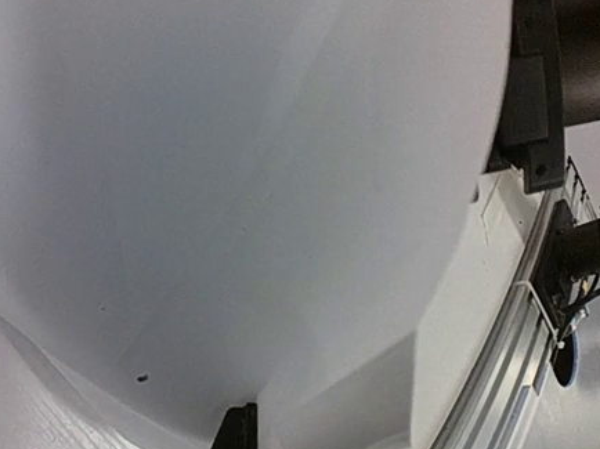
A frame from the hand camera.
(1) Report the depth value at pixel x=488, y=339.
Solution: around 40 centimetres
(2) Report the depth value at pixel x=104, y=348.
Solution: around 19 centimetres
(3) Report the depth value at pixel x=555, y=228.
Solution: around 53 centimetres
